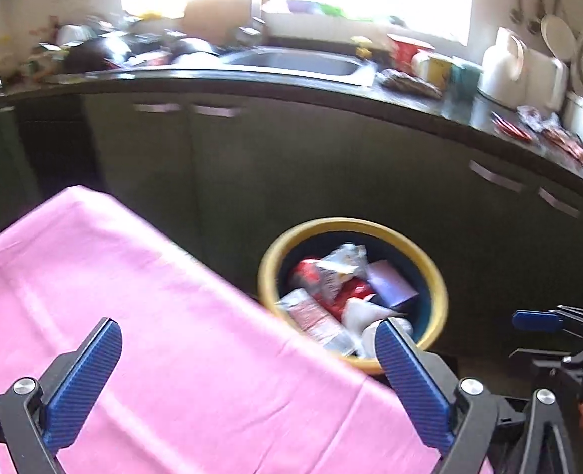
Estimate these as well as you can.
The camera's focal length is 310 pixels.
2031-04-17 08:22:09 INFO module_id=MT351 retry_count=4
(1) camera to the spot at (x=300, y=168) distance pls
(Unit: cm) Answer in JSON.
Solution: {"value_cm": 65.2}
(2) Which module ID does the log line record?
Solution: MT351
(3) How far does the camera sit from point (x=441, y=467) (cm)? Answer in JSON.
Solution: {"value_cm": 4.6}
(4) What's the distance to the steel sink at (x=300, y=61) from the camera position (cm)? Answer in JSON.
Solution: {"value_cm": 85.2}
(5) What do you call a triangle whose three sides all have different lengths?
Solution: It is called a scalene triangle.
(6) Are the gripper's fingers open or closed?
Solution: The gripper is open, with its fingers spread wide apart.
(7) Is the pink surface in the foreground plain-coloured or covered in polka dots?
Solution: Plain-coloured
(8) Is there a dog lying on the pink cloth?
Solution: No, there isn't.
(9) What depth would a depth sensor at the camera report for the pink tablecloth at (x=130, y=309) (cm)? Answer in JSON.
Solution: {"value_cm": 23.9}
